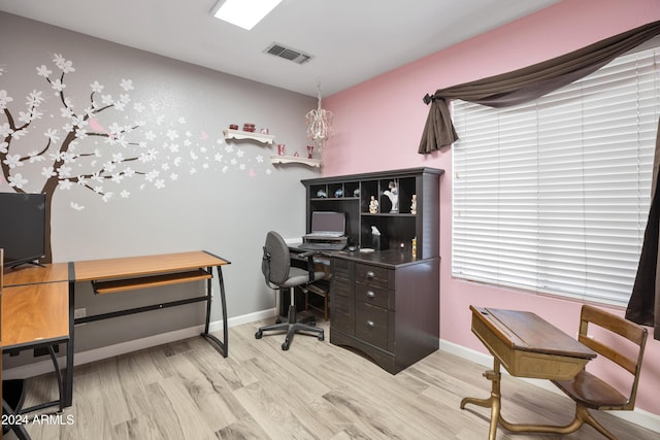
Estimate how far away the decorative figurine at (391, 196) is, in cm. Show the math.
Edge pixels: (390, 180), (391, 213)
Actual size ≈ 31.8 cm
Size in the image = √((391 - 390)² + (213 - 180)²) = 33 px
Focal length ≈ 320 px
Depth = focal length × actual size / size in the image = 320 × 31.8 / 33 = 308.4 cm
